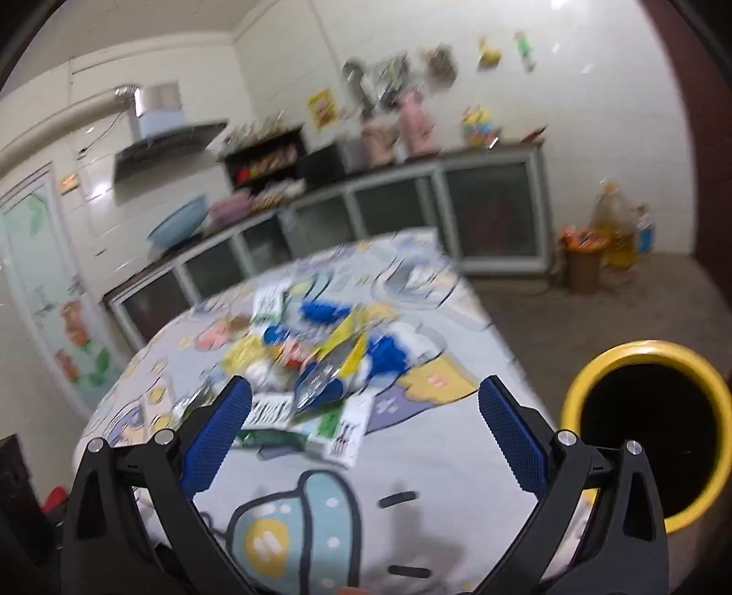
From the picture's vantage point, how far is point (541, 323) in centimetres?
105.3

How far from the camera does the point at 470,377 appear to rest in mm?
299

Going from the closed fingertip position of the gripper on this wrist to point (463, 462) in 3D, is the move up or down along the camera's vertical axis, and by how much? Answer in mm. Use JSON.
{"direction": "down", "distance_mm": 106}

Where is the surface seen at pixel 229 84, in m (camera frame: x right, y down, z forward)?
(-1.350, -2.120, 1.944)

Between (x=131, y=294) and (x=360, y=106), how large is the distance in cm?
196.3

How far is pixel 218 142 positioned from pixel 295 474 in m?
2.685

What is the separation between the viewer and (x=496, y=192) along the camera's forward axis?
112.7cm

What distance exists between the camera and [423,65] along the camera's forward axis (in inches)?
52.19

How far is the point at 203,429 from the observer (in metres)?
0.070

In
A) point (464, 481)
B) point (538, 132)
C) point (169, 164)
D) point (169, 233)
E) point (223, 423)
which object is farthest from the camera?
point (169, 164)

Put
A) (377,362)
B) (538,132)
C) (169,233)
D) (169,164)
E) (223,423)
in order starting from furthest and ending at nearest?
(169,164) → (169,233) → (538,132) → (377,362) → (223,423)

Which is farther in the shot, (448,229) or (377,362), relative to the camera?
(448,229)

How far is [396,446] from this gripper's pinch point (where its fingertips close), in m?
0.161

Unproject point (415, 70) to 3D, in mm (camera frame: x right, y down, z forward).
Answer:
(322, -1491, 1371)

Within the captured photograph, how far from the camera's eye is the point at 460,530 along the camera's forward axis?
5.93 inches

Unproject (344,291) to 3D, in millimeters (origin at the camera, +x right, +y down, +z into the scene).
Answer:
(-48, -17, 614)

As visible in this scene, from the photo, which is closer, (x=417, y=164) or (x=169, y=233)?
(x=417, y=164)

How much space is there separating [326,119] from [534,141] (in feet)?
5.339

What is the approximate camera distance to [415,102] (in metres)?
1.397

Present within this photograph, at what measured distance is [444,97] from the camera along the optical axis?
1403mm

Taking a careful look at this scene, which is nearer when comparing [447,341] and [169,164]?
[447,341]

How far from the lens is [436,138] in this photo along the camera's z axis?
159.9 cm

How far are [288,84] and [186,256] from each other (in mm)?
1709

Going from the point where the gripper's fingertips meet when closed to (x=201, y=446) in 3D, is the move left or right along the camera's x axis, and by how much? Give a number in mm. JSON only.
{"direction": "left", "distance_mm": 50}

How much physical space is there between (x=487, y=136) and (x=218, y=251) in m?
1.805

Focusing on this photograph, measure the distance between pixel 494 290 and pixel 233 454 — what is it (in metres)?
1.409

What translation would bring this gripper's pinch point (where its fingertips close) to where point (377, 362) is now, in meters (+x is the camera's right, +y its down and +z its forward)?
(0.013, 0.040, 0.203)
